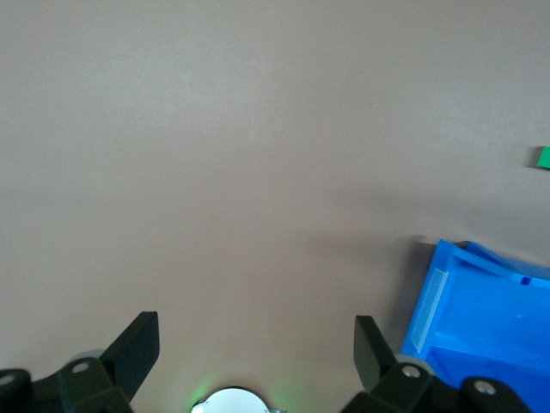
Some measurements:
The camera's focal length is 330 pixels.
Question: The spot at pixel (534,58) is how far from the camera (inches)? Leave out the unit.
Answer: 20.4

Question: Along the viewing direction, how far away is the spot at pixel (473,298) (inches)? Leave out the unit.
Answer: 23.8

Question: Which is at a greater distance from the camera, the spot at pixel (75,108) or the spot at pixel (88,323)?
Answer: spot at pixel (88,323)

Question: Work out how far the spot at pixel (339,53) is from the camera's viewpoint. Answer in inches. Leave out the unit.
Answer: 21.0

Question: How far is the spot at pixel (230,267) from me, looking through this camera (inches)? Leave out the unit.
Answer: 24.7

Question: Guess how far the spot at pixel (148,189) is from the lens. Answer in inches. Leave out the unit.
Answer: 23.9

